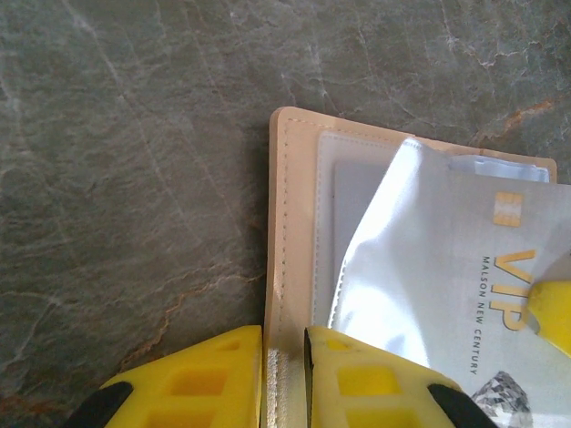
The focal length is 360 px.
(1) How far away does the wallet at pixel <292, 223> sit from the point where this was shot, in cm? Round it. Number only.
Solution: 9
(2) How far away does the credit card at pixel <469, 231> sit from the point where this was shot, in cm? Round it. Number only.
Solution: 12
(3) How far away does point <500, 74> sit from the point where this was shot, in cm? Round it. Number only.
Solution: 16
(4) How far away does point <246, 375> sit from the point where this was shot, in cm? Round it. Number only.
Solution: 7
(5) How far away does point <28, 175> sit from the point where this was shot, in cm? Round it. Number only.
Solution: 7
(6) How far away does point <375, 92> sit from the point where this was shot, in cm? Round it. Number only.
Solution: 12
